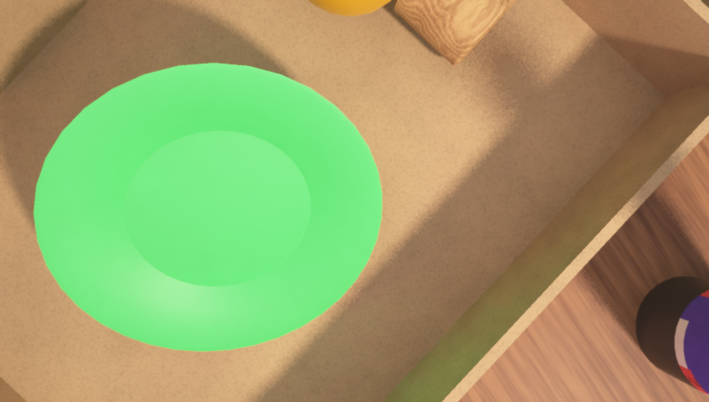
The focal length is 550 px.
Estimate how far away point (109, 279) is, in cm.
28.2
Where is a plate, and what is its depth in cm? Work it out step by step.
Pixel: (208, 207)
Edge pixels: (34, 220), (381, 194)
Size in the image = √((381 − 34)² + (220 − 194)²) = 348 px
Real size ≈ 16.6 cm
Distance from the camera = focal length × real size / size in the image = 550 × 16.6 / 348 = 26.2 cm
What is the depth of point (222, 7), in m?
0.326
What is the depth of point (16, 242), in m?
0.324
